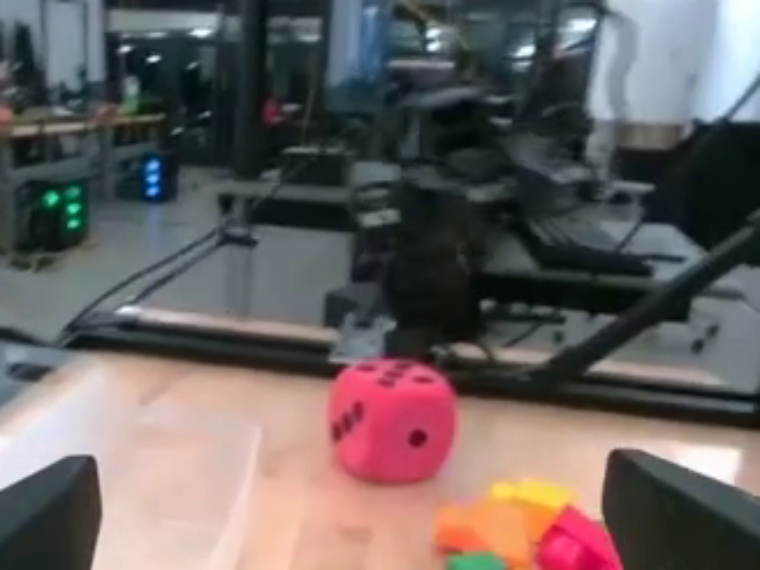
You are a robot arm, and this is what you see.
The z-distance from the camera to the red die at (392, 406) is 56.6 cm.
A gripper closing on the red die at (392, 406) needs an opening of about 9.9 cm.
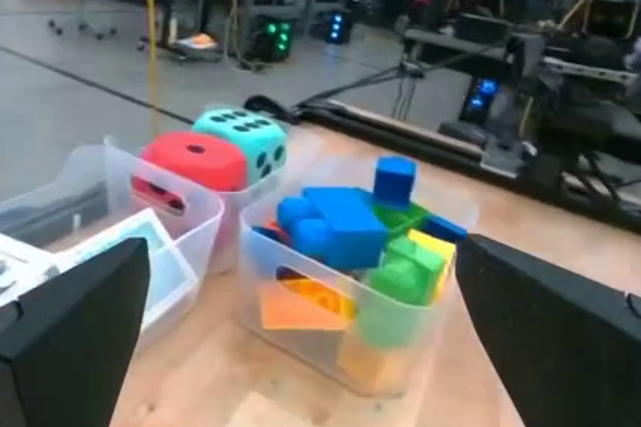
The z-distance from the camera to the small blue plastic block at (396, 170) is 37.9 cm.
A gripper closing on the small blue plastic block at (396, 170) needs an opening of about 2.8 cm.
